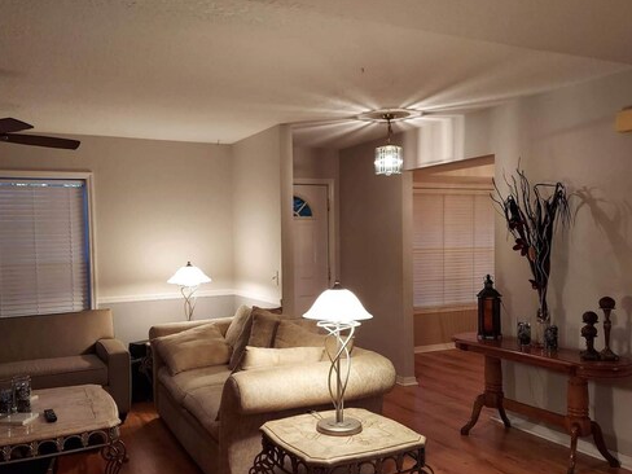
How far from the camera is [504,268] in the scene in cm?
463

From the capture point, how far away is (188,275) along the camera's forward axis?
5.48 meters

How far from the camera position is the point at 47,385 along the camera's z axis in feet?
14.5

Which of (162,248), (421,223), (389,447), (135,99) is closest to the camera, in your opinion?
(389,447)

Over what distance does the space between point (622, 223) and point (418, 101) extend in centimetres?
164

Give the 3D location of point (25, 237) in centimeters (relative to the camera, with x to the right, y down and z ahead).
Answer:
(-276, 1, 539)

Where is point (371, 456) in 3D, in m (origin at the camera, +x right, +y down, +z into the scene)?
(0.23, 0.92, 2.39)

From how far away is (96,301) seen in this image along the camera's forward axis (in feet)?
18.5

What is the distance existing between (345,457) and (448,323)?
18.1 feet

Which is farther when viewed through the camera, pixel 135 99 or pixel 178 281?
pixel 178 281

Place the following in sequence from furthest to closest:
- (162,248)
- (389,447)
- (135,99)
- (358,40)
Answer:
(162,248), (135,99), (358,40), (389,447)

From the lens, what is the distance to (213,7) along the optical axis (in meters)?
2.58

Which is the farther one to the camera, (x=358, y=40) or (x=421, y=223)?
(x=421, y=223)

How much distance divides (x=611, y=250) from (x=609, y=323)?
18.7 inches

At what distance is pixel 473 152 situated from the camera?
4915 millimetres

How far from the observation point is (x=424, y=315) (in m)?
7.44

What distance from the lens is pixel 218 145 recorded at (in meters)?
6.25

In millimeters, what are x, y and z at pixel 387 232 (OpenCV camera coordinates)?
(736, -43, 5937)

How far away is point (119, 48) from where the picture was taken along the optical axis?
3.09 meters

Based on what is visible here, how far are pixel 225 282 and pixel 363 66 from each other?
3432 millimetres

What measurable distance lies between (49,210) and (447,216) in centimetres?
486

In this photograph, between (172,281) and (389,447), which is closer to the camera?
(389,447)

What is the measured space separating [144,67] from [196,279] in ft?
8.18
